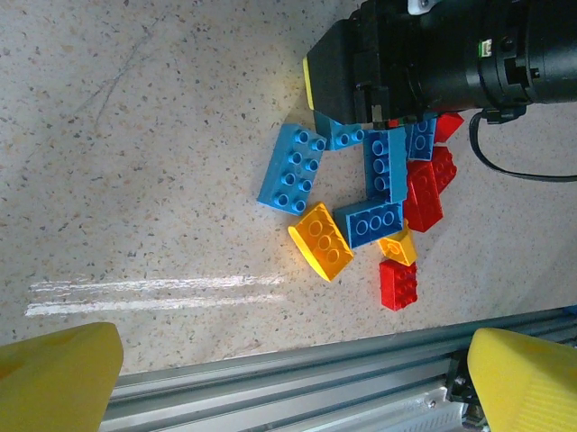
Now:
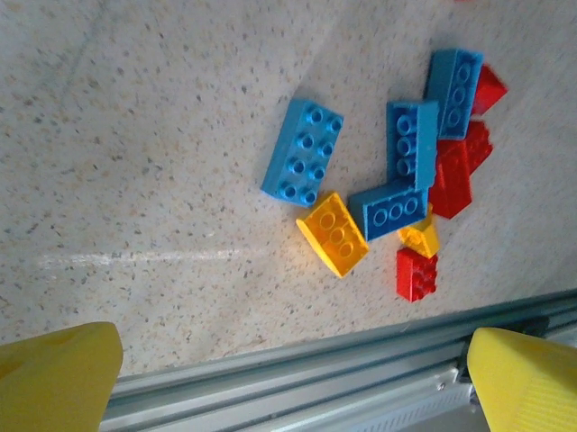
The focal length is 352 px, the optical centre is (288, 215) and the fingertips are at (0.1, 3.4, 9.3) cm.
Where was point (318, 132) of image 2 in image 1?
[305, 151]
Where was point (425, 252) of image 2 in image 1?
[404, 261]
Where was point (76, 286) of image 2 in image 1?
[95, 281]
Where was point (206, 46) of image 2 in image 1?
[213, 81]
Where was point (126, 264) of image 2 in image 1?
[140, 263]
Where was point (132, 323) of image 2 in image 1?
[141, 320]
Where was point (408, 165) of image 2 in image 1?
[384, 181]
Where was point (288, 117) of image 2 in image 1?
[280, 139]
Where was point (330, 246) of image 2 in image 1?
[318, 252]
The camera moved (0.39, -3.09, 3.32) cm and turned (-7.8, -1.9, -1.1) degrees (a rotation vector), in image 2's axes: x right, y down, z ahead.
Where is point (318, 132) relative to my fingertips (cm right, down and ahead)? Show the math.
In image 1: (305, 151)
Lens distortion: small
Without the rotation = (305, 151) rotated by (7.8, 1.9, 1.1) degrees = (319, 100)
Disparity in y = 100 - 132 = -32 px
Pixels from centre = 100 - 215 = -115 px
Depth = (focal length * move down - pixels from centre * move ahead) / disparity = (352 * (-3.09) - (-115) * 3.32) / (-32) = (-1087.68 - (-381.8)) / (-32) = -705.88 / (-32) = 22.1 cm
Right of the camera = (x - centre x) * depth / focal length = (318 - 288) * 22.1 / 352 = 1.9 cm
Down from the camera = (y - centre y) * depth / focal length = (132 - 215) * 22.1 / 352 = -5.2 cm
From the fingertips = (right, down, depth) - fingertips = (1.9, -5.2, 22.1) - (0.1, 3.4, 9.3) = (1.8, -8.6, 12.8) cm
Would closing now pinch that exact spot? no
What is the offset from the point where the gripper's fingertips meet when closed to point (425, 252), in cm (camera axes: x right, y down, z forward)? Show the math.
In image 1: (404, 261)
Lens distortion: small
Without the rotation = (404, 261) rotated by (7.8, 1.9, 1.1) degrees = (416, 215)
Disparity in y = 215 - 252 = -37 px
Pixels from centre = 215 - 215 = 0 px
Depth = (focal length * move down - pixels from centre * move ahead) / disparity = (352 * (-3.09) - 0 * 3.32) / (-37) = (-1087.68 - 0) / (-37) = -1087.68 / (-37) = 29.4 cm
Right of the camera = (x - centre x) * depth / focal length = (425 - 288) * 29.4 / 352 = 11.4 cm
Down from the camera = (y - centre y) * depth / focal length = (252 - 215) * 29.4 / 352 = 3.1 cm
From the fingertips = (right, down, depth) - fingertips = (11.4, 3.1, 29.4) - (0.1, 3.4, 9.3) = (11.3, -0.3, 20.1) cm
Would closing now pinch that exact spot? no
